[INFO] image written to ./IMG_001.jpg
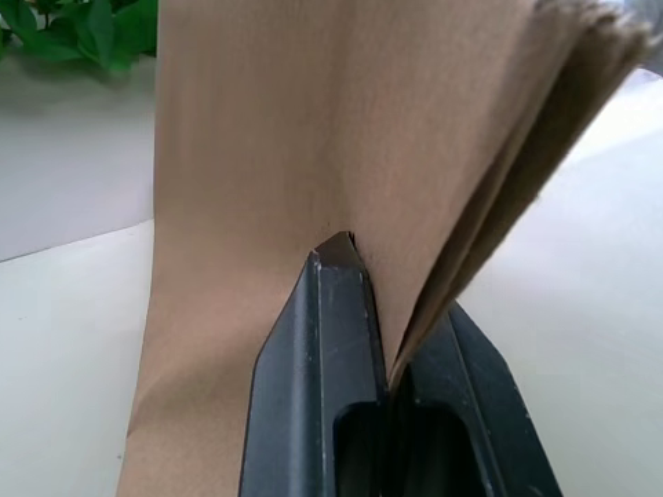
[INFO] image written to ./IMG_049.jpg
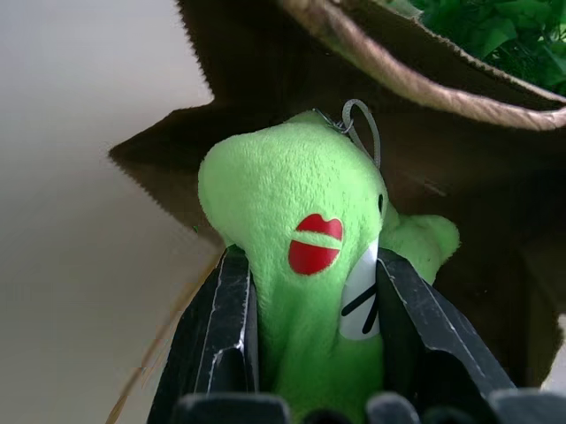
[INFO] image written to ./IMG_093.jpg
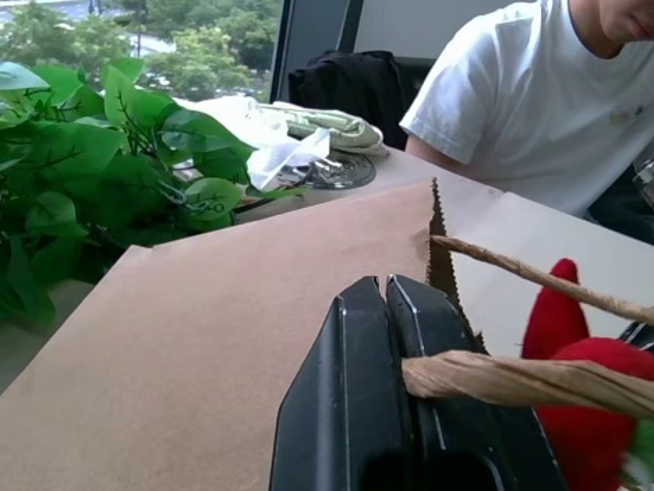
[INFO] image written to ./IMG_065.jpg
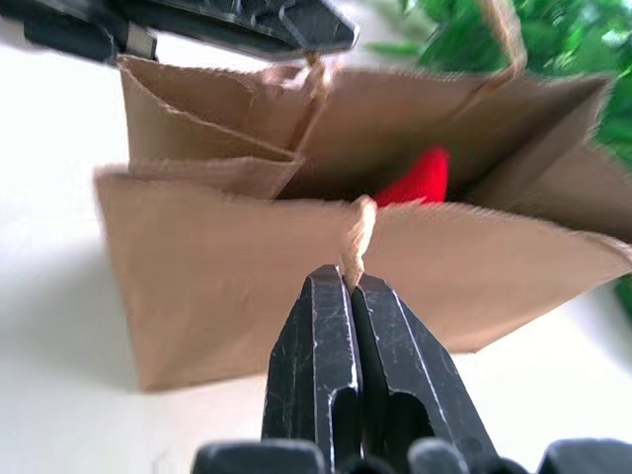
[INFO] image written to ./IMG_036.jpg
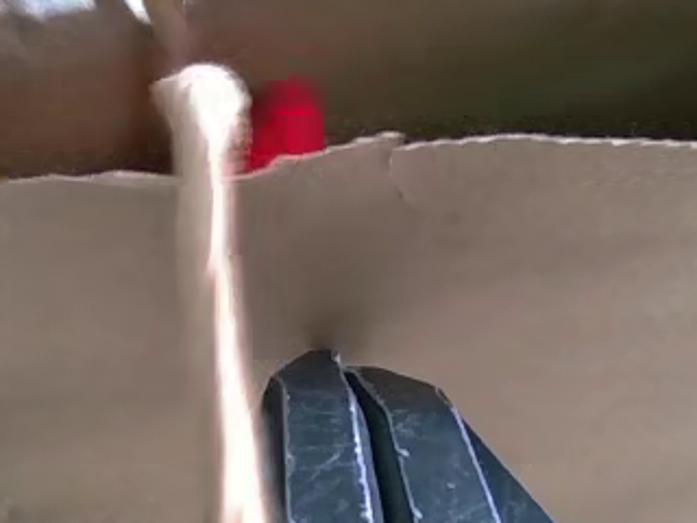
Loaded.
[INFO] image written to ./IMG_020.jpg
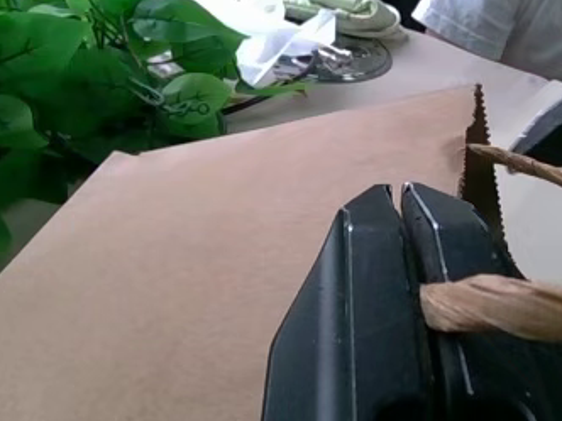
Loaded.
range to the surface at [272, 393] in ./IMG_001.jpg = 6.2cm
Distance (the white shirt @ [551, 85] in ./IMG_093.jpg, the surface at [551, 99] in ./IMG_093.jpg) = 2.1cm
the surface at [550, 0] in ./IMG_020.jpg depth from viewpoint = 79.2cm
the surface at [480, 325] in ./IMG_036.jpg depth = 10.3cm
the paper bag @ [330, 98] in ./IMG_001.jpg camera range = 9.7cm
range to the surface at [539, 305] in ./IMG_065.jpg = 19.2cm
